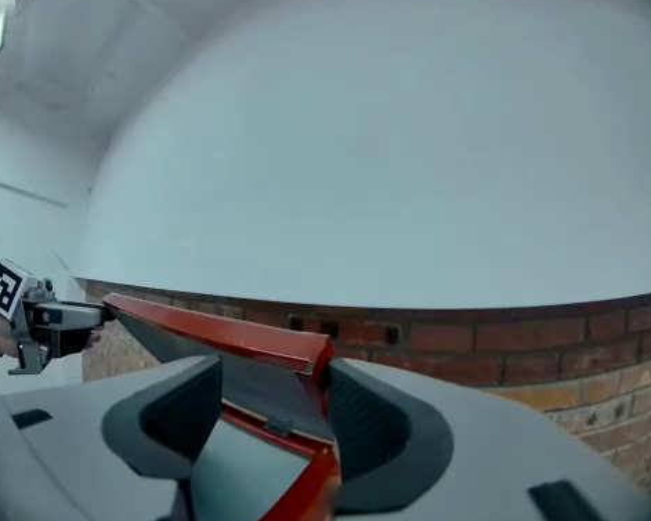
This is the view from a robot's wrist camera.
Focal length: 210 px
Question: How far does point (141, 278) lie from the point of view of this shot?
Answer: Roughly 19.4 inches

Question: From the camera's point of view, which is nearer: point (163, 84) or point (355, 202)?
Answer: Point (355, 202)

Question: Which sits closer to the camera, point (105, 348) or point (413, 84), in this frame?
Answer: Point (413, 84)

Question: What is the distance between the camera and point (91, 169)?
Answer: Roughly 50.0 inches

Question: For this image, determine the depth of point (198, 260).
Answer: Roughly 15.8 inches

Question: Next, the distance between point (105, 348) and point (141, 278).
Answer: Roughly 41.7 inches

